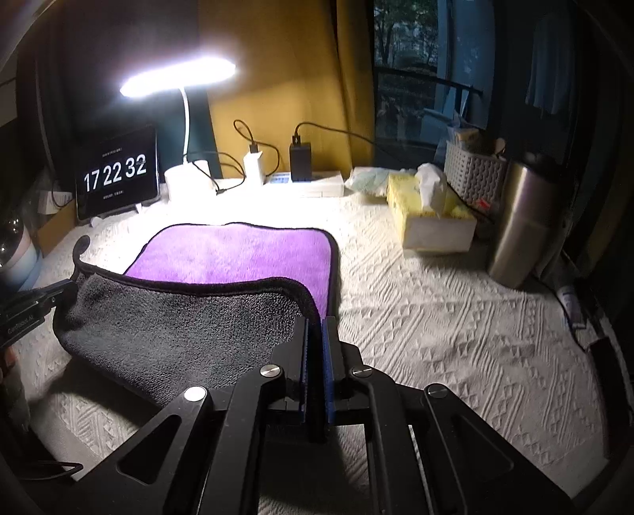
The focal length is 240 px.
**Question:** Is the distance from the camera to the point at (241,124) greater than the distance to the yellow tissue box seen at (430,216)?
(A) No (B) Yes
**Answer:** (B) Yes

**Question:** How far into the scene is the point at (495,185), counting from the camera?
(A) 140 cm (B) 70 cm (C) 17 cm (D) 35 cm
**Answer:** (D) 35 cm

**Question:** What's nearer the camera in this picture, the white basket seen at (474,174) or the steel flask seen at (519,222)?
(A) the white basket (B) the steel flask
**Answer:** (B) the steel flask

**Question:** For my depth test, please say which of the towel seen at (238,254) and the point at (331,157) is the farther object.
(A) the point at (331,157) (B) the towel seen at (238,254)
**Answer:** (A) the point at (331,157)

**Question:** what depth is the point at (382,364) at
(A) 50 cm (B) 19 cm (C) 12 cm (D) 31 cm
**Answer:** (B) 19 cm

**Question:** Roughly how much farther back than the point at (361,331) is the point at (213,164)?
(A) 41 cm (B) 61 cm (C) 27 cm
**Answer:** (C) 27 cm

